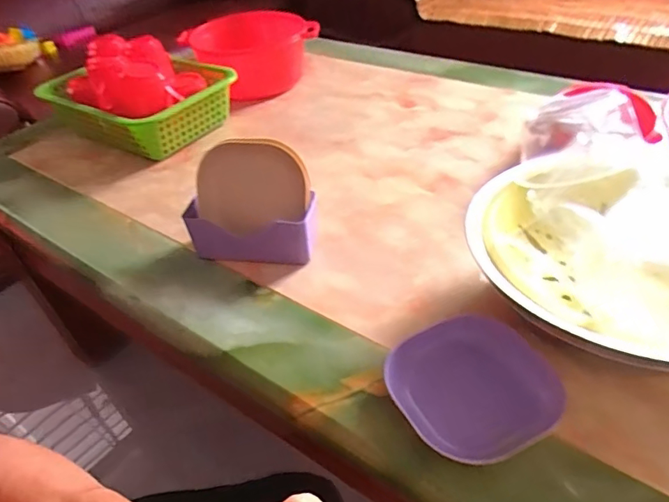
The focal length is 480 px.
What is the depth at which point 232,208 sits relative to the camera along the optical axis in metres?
0.587

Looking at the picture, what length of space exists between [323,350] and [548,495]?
0.222m

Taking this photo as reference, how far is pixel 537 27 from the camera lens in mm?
1323

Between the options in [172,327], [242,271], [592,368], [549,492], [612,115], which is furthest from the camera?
[612,115]

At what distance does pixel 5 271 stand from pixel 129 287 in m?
0.786

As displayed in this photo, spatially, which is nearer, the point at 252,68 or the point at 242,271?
the point at 242,271

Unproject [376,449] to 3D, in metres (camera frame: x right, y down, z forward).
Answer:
(0.035, 0.163, 0.381)

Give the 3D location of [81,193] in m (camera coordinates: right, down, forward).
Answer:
(-0.381, -0.085, 0.739)

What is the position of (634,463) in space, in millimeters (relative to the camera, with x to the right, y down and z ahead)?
(230, 163, 357)

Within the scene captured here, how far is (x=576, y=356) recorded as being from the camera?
0.420 meters

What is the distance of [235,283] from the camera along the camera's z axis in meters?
0.551

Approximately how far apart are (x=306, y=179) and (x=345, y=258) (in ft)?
0.326

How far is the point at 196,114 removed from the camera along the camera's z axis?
792 millimetres

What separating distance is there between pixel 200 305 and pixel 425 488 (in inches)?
11.82

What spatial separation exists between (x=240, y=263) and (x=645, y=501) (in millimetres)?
444

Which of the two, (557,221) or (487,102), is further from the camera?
(487,102)

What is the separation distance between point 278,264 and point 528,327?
281 mm

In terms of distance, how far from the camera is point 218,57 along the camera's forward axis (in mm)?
859

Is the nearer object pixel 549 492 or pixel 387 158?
pixel 549 492

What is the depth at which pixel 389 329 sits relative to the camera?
1.582 ft

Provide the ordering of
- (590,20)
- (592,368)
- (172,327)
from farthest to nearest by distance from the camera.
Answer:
(590,20)
(172,327)
(592,368)

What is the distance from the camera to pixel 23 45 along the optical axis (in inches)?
55.03

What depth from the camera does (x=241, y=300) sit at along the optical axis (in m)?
0.529
